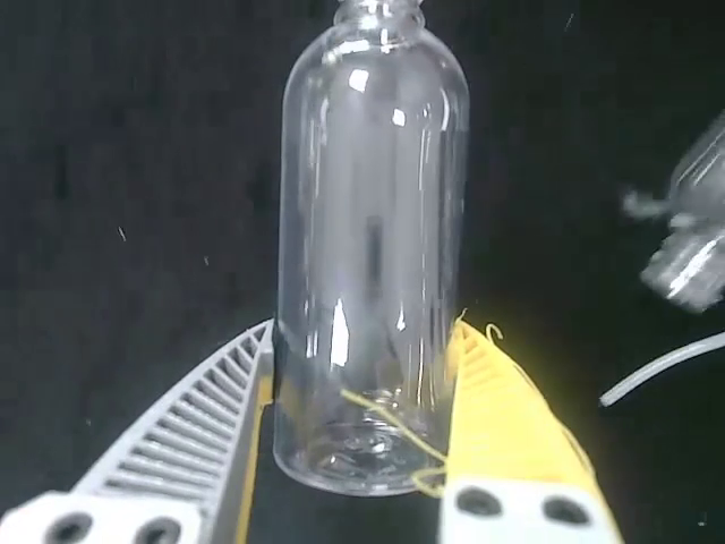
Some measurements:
Q1. How far from the camera would you say point (648,473) is?
[a] 112mm
[b] 57mm
[c] 157mm
[d] 80mm
A1. c

Q2. Find the distance between point (266,261) and point (708,98).
[a] 99mm
[b] 144mm
[c] 209mm
[d] 68mm
A2. b

Q3. Compute the depth of point (707,57) in camera coordinates.
[a] 150mm
[b] 71mm
A3. a

Q4. Give an estimate of the distance between point (655,167) and point (172,419).
[a] 489mm
[b] 148mm
[c] 269mm
A4. b

Q5. What's the camera's distance to point (655,167)?
[a] 154mm
[b] 58mm
[c] 36mm
[d] 94mm
A5. a

Q6. Point (385,280) closer than point (708,98)?
[a] No
[b] Yes
A6. b

Q7. what is distance of point (266,261) to the camera
[a] 100mm
[b] 176mm
[c] 309mm
[d] 543mm
A7. b

Q8. what is distance between point (648,473) and point (707,57)
[a] 202mm
[b] 125mm
[c] 326mm
[d] 527mm
A8. b

